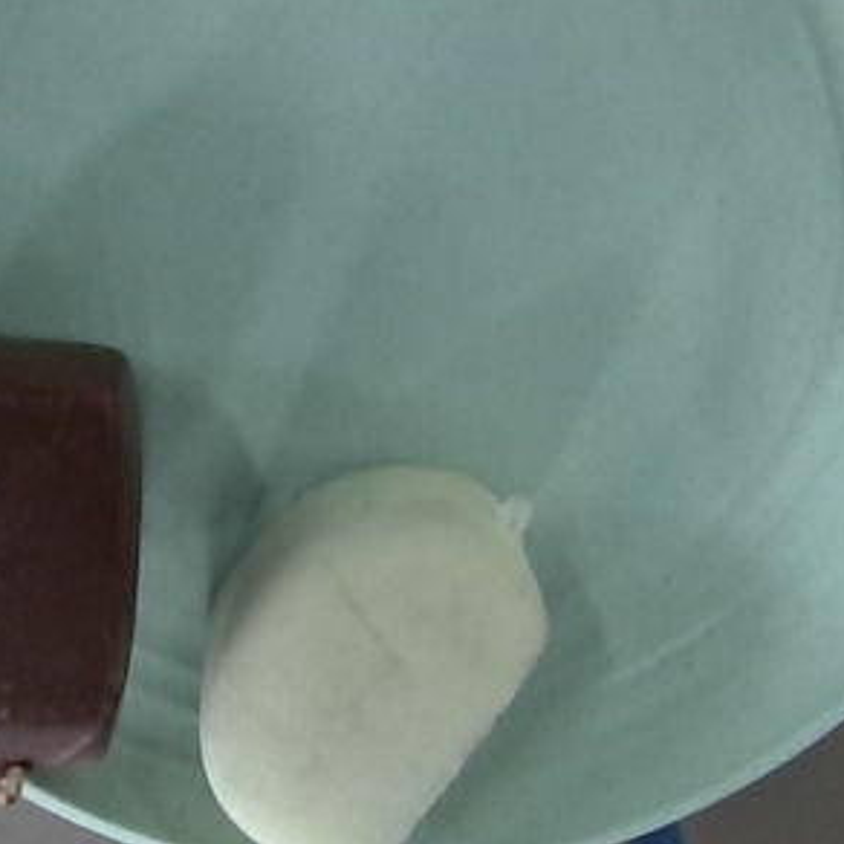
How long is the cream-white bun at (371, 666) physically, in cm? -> 7cm
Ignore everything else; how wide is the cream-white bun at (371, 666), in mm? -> 47mm
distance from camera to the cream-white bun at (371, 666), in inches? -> 8in
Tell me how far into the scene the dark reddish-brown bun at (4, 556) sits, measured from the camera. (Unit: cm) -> 18cm
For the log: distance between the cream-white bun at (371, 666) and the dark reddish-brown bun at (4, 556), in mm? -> 56mm
